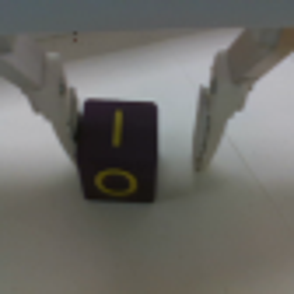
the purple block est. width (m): 0.030
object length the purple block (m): 0.044
